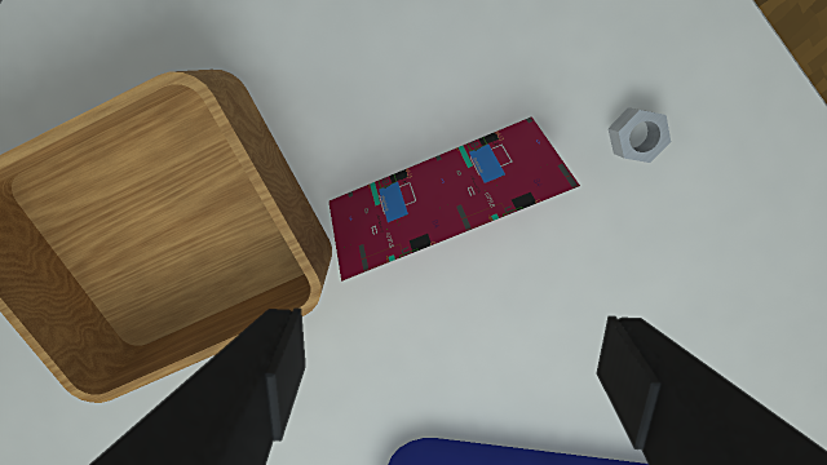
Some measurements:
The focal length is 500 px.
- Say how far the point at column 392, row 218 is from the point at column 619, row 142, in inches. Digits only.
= 6.3
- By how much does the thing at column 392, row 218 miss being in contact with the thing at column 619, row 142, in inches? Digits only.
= 1.8
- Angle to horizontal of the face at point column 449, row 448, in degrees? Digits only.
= 90
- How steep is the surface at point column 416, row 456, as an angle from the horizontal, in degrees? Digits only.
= 90
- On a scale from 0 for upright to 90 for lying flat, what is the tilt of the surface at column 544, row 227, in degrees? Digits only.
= 90
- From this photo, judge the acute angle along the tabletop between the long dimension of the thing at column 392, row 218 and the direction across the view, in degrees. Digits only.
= 22
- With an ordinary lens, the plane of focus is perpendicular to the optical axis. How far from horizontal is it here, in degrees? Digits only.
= 19
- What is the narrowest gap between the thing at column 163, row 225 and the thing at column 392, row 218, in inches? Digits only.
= 0.5
